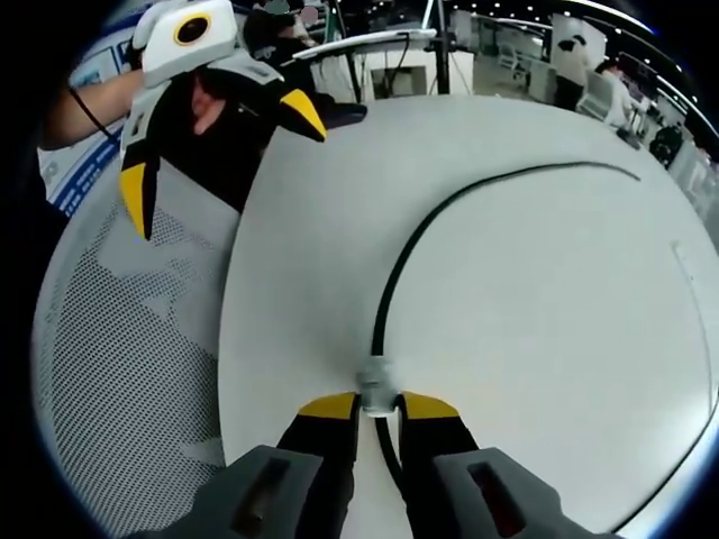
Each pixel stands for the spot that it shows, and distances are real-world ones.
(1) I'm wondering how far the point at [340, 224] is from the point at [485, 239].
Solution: Looks like 11.7 centimeters.
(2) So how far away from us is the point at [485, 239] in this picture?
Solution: Approximately 16.5 centimeters.
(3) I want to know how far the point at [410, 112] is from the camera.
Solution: 31.0 centimeters or so.
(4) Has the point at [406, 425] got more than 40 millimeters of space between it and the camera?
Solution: Yes
